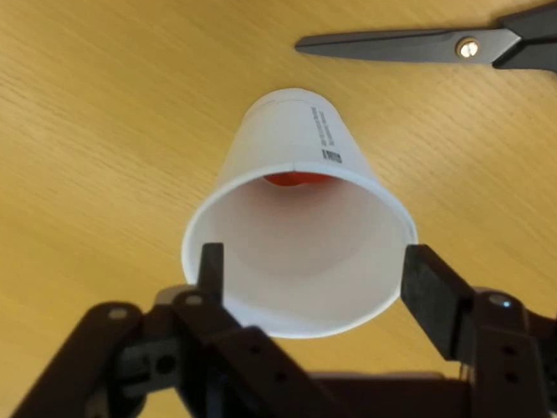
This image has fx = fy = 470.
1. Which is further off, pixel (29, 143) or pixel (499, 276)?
pixel (499, 276)
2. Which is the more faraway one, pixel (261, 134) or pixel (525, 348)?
pixel (261, 134)
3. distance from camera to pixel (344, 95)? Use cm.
26 centimetres
